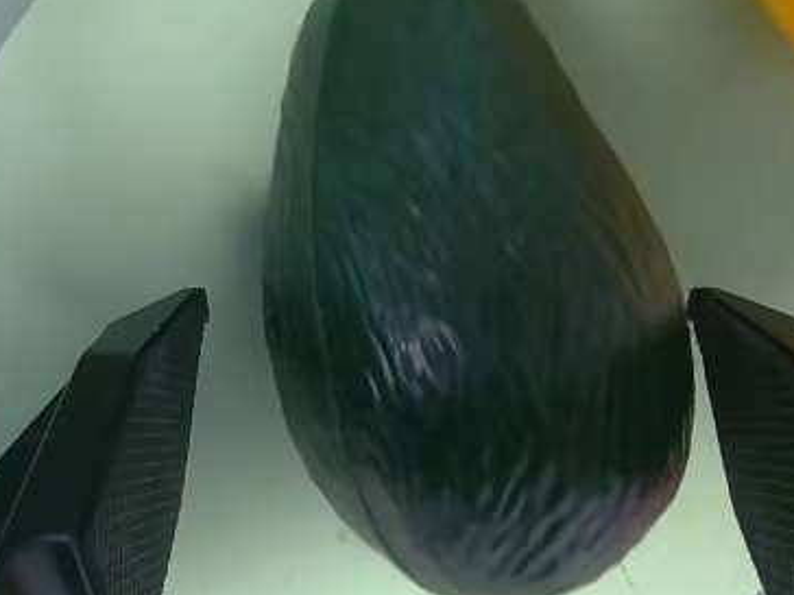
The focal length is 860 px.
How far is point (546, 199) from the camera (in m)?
0.108
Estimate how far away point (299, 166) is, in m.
0.114
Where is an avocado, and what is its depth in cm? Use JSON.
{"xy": [472, 299], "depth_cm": 10.4}
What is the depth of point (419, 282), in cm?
10.4
